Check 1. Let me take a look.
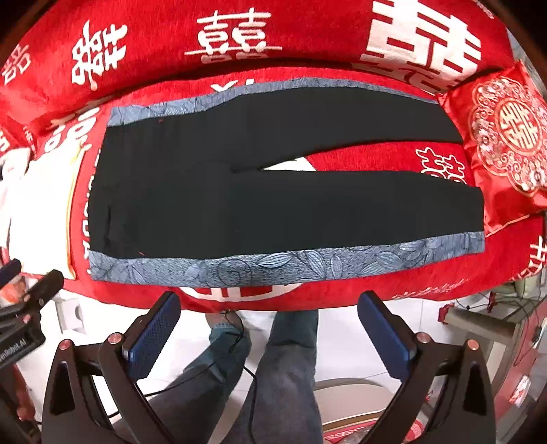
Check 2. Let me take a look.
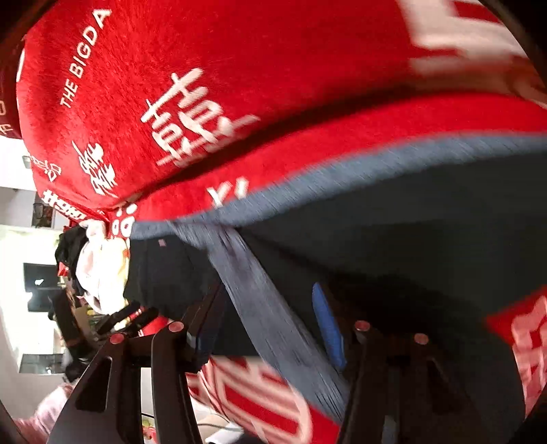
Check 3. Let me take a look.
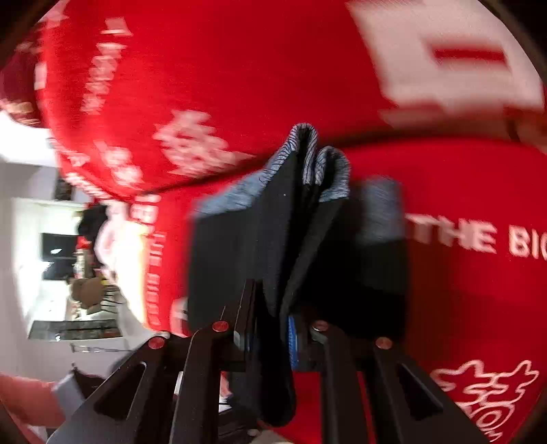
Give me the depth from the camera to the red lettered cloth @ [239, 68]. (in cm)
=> 15.9
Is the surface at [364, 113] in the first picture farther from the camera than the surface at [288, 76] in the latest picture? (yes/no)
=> Yes
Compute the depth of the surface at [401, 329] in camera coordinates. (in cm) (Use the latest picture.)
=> 13.9
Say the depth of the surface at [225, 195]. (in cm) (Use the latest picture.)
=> 24.9
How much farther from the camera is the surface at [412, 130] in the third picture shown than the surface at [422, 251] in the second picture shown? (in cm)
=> 3.2
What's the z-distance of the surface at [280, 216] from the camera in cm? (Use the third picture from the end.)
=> 29.1
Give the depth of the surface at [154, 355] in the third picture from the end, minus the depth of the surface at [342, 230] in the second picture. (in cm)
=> -9.0
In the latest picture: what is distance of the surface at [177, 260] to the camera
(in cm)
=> 45.6
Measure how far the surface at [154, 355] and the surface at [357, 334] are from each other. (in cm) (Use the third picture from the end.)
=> 89.2
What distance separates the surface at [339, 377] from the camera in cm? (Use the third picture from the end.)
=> 74.0
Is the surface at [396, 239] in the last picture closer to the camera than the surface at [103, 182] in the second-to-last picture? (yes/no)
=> Yes
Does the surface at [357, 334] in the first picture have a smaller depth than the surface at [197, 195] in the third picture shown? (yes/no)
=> No
